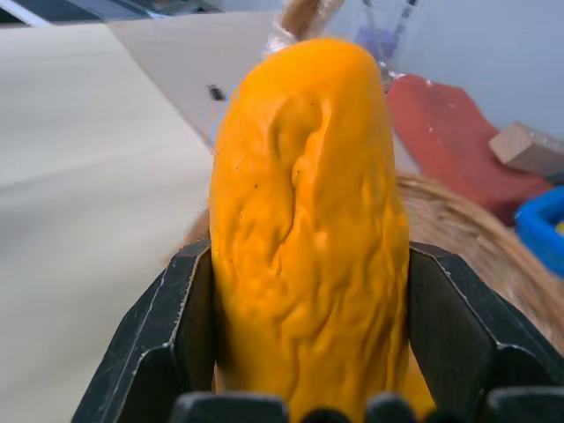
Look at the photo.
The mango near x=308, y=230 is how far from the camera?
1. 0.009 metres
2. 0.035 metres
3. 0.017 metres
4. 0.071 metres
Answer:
4. 0.071 metres
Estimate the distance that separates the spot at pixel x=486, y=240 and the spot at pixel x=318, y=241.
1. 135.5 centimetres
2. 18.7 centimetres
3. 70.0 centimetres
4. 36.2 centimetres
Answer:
2. 18.7 centimetres
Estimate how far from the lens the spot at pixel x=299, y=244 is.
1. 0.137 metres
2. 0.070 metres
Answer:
2. 0.070 metres
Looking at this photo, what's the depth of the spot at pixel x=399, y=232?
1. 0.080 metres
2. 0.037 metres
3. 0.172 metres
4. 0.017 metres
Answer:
1. 0.080 metres
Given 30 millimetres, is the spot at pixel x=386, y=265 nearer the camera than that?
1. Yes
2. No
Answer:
2. No
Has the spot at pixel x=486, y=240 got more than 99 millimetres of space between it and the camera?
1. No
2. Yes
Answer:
2. Yes
